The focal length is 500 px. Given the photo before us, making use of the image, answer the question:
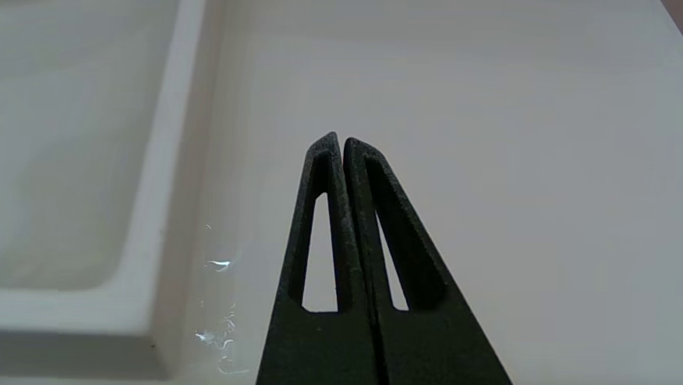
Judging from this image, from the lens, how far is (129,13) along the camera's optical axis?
35.3 centimetres

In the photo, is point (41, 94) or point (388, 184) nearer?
point (388, 184)

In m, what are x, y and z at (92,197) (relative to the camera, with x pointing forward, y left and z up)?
(0.293, 0.150, -0.003)

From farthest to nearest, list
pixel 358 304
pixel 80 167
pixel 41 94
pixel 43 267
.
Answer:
pixel 41 94 → pixel 80 167 → pixel 43 267 → pixel 358 304

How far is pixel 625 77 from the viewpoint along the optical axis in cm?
38.4

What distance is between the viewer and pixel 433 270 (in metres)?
0.090

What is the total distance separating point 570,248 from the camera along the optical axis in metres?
0.300

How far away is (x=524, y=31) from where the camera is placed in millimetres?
392

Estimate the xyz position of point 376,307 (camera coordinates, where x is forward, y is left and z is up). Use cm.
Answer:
(8.2, -0.5, -1.8)

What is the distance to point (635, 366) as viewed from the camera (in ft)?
0.883

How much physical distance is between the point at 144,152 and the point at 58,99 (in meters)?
0.152

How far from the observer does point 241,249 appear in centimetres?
26.8

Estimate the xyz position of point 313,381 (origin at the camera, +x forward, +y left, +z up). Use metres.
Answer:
(0.070, 0.004, -0.026)

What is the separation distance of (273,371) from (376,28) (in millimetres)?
333

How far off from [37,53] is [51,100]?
5.6 cm

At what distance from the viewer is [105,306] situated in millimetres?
191

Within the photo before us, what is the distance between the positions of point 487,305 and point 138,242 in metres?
0.180

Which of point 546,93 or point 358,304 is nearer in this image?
point 358,304

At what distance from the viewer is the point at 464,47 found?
1.222 ft

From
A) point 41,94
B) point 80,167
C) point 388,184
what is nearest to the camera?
point 388,184

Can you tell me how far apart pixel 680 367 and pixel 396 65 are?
0.784ft

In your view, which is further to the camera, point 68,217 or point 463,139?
point 463,139

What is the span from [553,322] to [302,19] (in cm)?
25.5
